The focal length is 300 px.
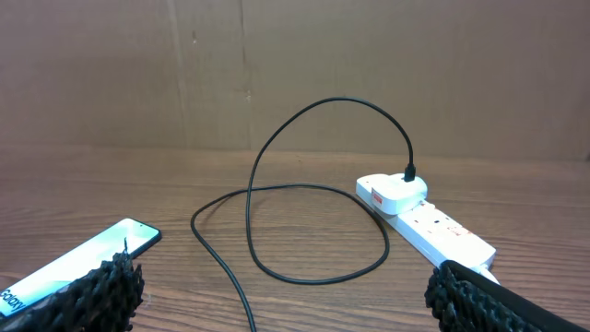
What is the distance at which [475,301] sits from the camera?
7.6 centimetres

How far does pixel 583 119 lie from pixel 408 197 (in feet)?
1.447

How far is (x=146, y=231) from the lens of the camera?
0.393 meters

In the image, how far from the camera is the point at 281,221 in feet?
1.379

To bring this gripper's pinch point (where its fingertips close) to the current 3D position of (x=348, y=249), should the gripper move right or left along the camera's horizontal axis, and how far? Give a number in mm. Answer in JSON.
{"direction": "right", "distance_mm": 70}

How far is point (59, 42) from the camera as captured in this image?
61.5 cm

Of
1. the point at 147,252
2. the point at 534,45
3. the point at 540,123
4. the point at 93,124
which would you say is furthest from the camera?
the point at 93,124

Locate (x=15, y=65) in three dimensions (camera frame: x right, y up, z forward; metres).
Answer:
(-0.604, 0.218, 0.648)

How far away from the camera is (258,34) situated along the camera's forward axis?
0.560 metres

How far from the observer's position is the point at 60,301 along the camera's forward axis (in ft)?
0.215

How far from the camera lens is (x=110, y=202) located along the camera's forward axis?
475 millimetres

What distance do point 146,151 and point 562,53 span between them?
32.16 inches

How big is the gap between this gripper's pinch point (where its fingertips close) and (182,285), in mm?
274

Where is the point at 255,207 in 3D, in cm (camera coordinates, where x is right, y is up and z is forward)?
(-5.5, -6.4, 45.5)

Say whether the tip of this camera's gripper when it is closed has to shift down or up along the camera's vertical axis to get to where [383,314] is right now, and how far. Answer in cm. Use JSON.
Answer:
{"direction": "down", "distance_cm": 10.9}

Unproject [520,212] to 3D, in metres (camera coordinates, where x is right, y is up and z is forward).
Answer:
(0.329, -0.069, 0.428)

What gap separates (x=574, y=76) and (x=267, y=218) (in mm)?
586

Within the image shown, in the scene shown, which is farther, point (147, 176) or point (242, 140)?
point (242, 140)

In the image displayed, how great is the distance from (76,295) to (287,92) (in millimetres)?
559

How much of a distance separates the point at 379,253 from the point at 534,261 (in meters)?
0.174

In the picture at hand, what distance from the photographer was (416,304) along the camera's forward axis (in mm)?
294

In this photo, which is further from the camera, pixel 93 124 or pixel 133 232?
pixel 93 124

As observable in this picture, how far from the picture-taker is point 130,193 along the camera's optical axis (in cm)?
50.0

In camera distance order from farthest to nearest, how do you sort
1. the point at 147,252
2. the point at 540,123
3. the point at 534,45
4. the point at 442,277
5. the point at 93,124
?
the point at 93,124
the point at 540,123
the point at 534,45
the point at 147,252
the point at 442,277

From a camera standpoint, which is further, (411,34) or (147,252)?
(411,34)

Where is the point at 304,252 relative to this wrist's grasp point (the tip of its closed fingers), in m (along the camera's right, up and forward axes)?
(0.015, -0.072, 0.271)

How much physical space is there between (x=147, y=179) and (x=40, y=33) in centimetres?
39.9
